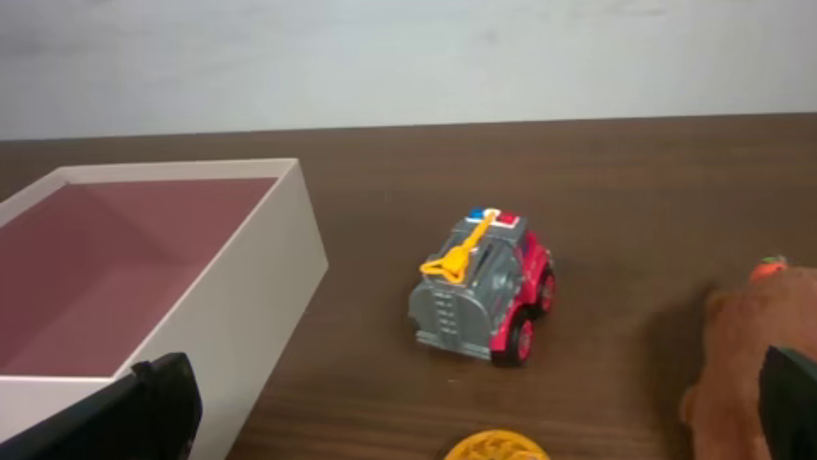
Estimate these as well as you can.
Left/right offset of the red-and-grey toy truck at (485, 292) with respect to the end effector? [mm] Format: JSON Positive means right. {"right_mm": 11}
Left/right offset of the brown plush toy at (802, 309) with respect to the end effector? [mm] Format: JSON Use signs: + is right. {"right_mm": 139}
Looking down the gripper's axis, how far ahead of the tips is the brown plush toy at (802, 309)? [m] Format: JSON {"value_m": 0.113}
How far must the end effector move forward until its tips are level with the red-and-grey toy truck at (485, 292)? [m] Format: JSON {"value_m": 0.170}
